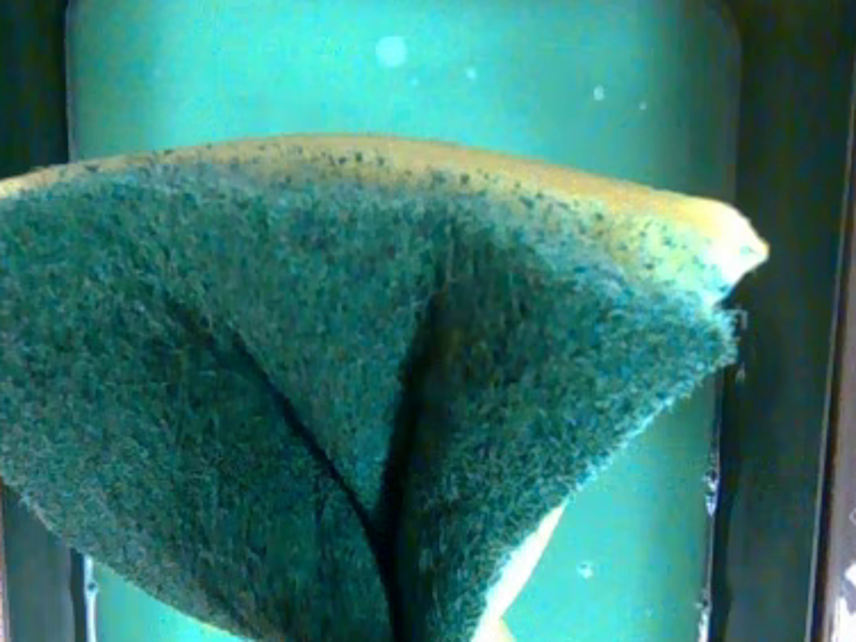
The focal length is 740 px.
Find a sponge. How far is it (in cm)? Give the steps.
Location: (315, 344)
Opposite edges: (121, 158), (563, 502)
Span in the image = sqrt((563 - 121)^2 + (502 - 158)^2) = 560 px
True span: about 5.0 cm
Distance = focal length * true span / span in the image = 740 * 5.0 / 560 = 6.6 cm
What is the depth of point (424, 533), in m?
0.069
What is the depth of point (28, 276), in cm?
6.6
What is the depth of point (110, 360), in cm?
6.8
